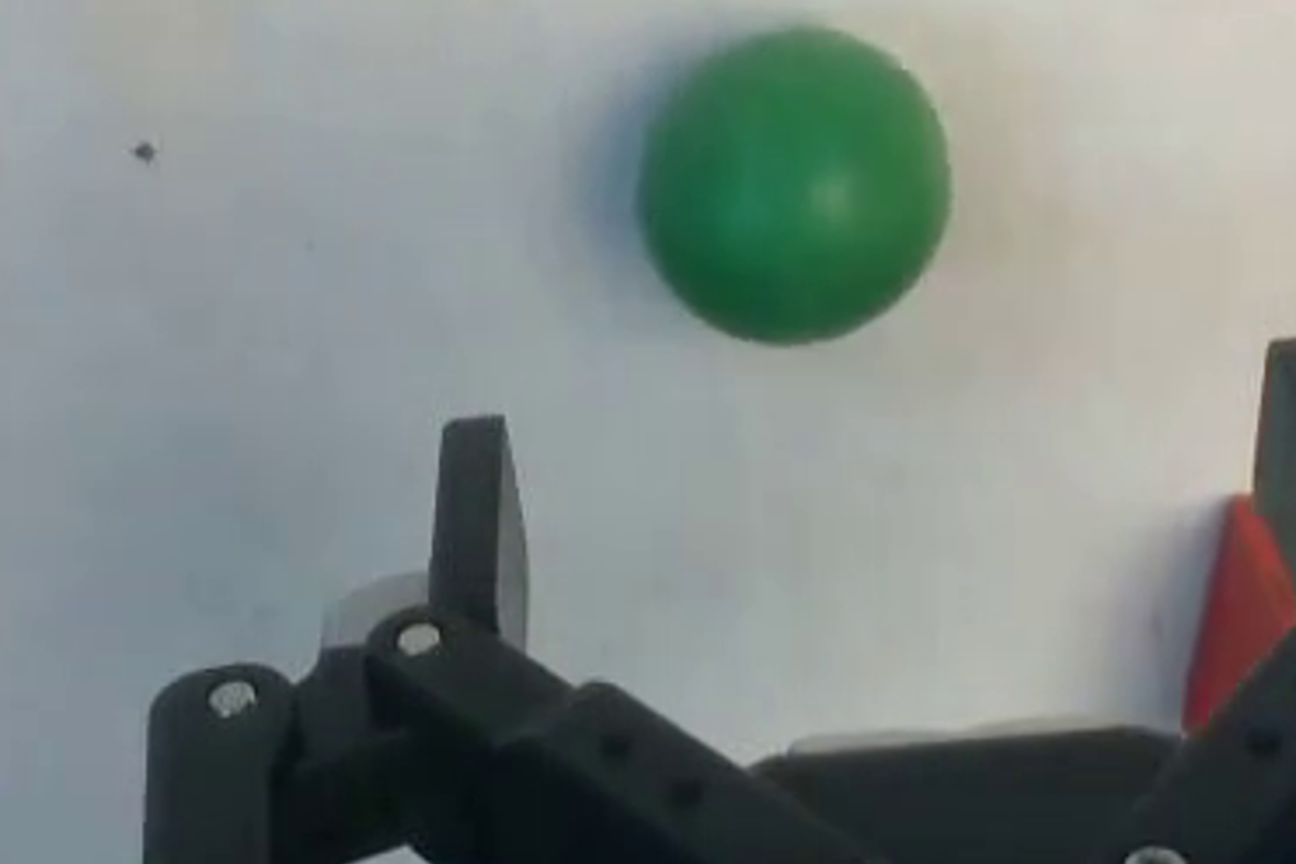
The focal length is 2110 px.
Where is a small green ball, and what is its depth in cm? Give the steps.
Position in the image: (799, 158)
Edge pixels: (681, 298), (906, 74)
Size in the image = sqrt((906 - 681)^2 + (298 - 74)^2) = 317 px
Real size ≈ 4.2 cm
Depth = focal length * real size / size in the image = 2110 * 4.2 / 317 = 28.0 cm
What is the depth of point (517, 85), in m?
0.313
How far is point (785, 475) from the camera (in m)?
0.356
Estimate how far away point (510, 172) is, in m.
0.321
